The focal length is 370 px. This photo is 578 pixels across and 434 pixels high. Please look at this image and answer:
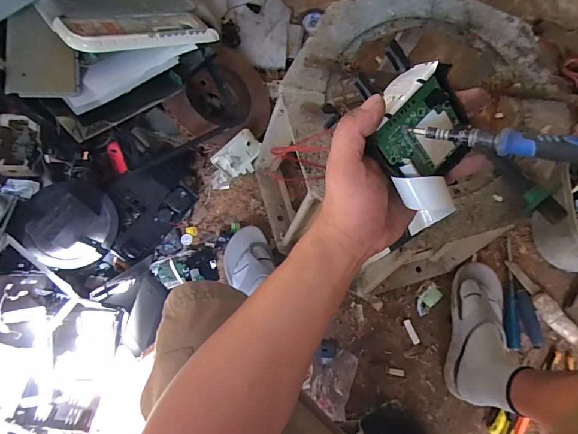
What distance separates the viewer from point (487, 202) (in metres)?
0.506

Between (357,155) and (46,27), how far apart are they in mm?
659

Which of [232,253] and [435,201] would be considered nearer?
[435,201]

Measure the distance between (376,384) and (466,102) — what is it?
0.657 metres

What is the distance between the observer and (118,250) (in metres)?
0.762

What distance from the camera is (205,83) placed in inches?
34.49

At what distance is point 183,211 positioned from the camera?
31.73 inches

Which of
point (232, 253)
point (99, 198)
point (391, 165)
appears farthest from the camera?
point (232, 253)

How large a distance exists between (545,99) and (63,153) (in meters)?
0.856

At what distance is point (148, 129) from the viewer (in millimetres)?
823

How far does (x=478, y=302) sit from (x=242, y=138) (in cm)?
60.0

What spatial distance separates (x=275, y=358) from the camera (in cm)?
26.4

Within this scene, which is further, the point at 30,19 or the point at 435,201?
the point at 30,19

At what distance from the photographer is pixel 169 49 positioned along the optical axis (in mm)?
692

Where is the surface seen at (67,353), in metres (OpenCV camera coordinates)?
(-0.417, 0.256, 0.696)

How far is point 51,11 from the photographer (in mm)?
623

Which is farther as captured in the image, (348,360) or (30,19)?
(348,360)

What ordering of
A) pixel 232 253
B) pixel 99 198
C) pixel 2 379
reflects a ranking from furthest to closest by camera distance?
pixel 232 253
pixel 99 198
pixel 2 379

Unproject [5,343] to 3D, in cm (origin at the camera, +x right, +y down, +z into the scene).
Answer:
(-46.2, 20.6, 60.3)

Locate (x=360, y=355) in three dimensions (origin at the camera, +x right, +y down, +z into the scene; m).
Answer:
(0.151, 0.293, 0.785)

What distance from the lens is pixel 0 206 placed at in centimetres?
61.0

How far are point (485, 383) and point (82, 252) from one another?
31.89 inches

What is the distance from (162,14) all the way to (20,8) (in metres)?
0.237
